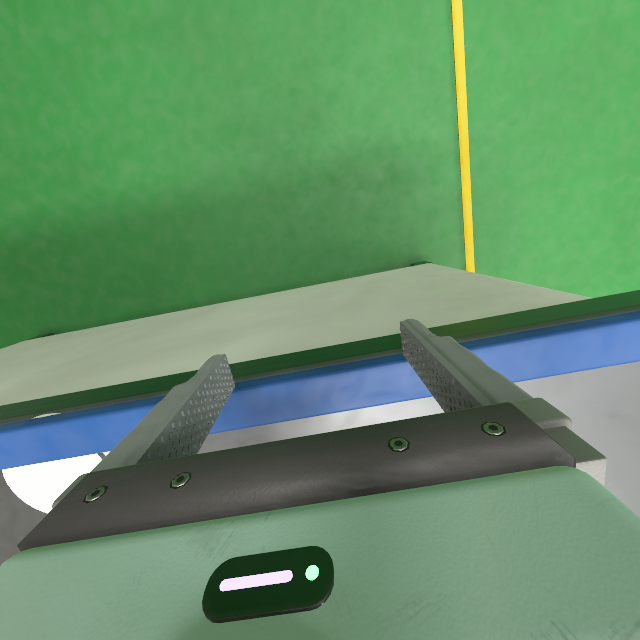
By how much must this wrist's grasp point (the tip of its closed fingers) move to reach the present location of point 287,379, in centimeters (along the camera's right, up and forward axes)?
(-2.1, -2.2, 3.1)

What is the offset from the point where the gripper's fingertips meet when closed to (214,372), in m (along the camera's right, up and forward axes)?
(-0.056, -0.008, -0.021)

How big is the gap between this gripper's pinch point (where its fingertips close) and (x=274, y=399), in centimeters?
5.8

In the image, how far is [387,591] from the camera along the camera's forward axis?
3.8 centimetres

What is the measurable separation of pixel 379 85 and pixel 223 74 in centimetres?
48.4

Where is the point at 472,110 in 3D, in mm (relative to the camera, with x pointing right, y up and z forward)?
(485, 666, 916)

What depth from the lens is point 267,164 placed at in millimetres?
956

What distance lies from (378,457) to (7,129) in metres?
1.48

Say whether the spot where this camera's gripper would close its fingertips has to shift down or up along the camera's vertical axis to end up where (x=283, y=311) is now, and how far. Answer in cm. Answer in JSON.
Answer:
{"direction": "up", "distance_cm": 4.2}

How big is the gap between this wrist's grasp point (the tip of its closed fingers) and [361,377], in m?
0.05

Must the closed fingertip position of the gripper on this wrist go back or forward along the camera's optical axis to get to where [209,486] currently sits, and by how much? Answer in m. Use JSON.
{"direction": "back", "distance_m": 0.122}

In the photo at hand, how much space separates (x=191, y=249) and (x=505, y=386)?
110.5 cm

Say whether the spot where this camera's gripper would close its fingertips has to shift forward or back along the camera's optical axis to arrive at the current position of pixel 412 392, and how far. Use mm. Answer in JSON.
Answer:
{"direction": "forward", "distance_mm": 31}

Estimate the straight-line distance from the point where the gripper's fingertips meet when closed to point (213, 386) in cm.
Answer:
6.3

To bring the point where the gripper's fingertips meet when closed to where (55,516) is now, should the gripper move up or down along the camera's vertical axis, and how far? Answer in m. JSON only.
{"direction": "down", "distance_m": 0.021}

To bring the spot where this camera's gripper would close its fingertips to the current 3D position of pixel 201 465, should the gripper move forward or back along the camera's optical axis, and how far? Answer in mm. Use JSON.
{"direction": "back", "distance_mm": 115}

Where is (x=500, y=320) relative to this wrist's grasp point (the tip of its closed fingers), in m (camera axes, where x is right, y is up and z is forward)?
(0.157, 0.022, 0.061)

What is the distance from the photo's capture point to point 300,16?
850 mm

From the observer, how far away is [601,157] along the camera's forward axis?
3.130 ft

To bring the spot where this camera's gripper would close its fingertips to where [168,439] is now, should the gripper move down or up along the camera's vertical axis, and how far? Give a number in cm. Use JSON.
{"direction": "down", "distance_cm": 2.4}
